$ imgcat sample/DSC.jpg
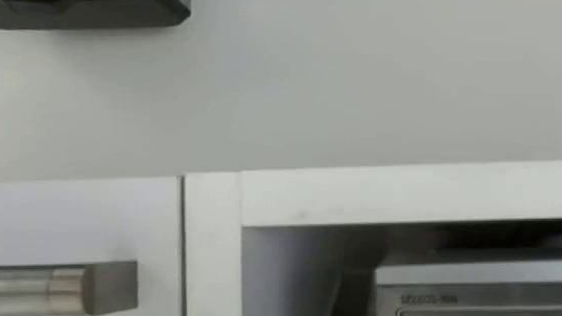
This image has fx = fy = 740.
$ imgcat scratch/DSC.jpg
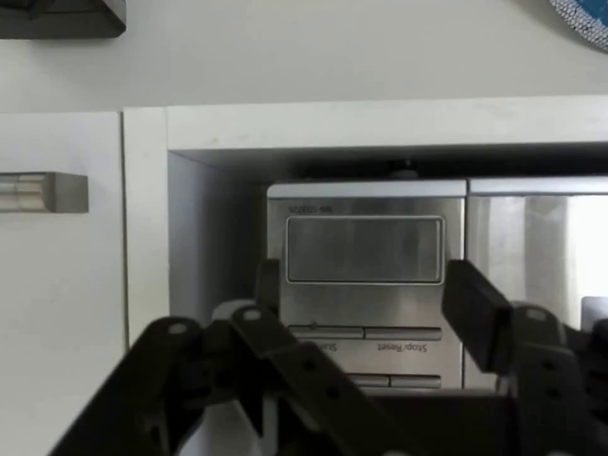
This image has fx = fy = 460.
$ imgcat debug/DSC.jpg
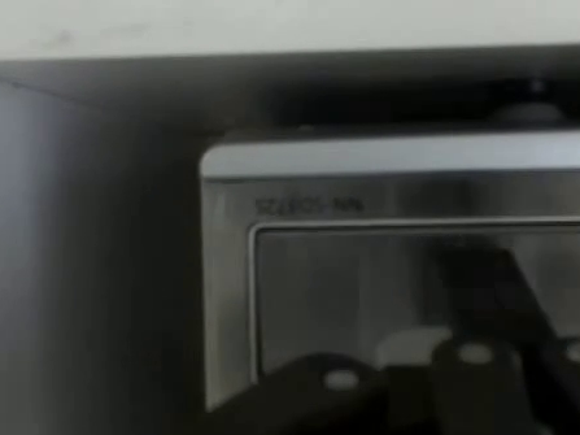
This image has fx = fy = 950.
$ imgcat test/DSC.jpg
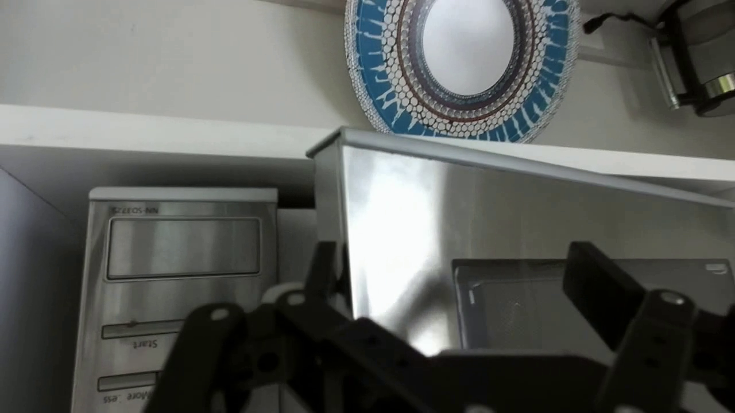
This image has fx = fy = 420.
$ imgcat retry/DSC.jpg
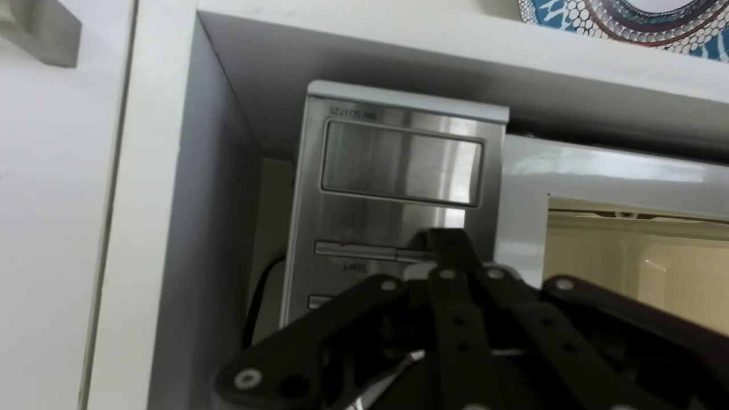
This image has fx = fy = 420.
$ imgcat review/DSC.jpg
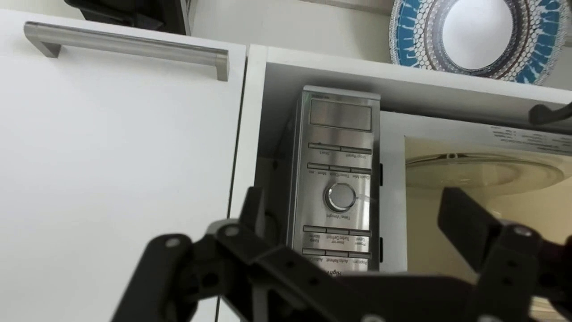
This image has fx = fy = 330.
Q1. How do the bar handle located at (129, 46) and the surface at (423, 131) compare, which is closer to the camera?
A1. bar handle located at (129, 46)

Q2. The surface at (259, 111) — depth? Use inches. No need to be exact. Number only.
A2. 13

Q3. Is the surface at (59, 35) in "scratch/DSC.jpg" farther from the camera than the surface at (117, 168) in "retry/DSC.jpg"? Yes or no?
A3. Yes.

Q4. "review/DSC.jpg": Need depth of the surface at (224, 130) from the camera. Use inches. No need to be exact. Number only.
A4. 12

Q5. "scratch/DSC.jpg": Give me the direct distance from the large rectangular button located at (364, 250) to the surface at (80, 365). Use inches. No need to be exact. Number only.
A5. 5

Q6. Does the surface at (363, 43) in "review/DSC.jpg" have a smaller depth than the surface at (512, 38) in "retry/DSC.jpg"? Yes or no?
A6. No.

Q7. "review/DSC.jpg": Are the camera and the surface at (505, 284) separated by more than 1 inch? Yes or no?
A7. Yes.

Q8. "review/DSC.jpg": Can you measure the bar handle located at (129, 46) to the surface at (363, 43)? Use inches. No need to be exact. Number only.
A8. 25

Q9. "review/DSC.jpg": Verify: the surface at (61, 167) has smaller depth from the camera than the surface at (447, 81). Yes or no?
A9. Yes.

